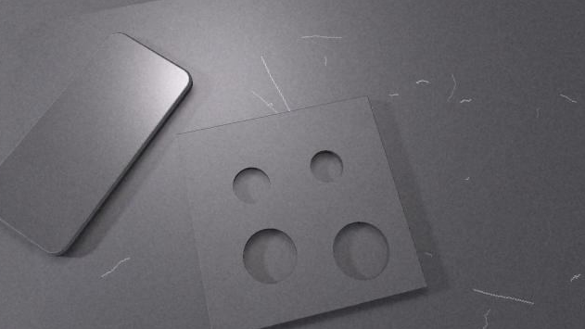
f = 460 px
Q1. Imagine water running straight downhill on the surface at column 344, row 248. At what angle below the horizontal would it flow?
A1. approx. 0°

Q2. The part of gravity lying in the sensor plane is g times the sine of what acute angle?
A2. approx. 16°

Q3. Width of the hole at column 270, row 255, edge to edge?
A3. approx. 1.3 in

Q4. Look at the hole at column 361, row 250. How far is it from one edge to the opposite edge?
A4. approx. 1.3 in

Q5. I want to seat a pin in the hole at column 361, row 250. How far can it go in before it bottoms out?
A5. approx. 0.2 in

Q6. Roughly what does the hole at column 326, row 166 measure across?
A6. approx. 0.8 in

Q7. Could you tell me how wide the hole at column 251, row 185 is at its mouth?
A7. approx. 0.9 in

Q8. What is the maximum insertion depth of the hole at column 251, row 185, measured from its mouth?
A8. approx. 0.2 in

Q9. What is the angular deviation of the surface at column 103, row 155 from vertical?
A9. approx. 90°

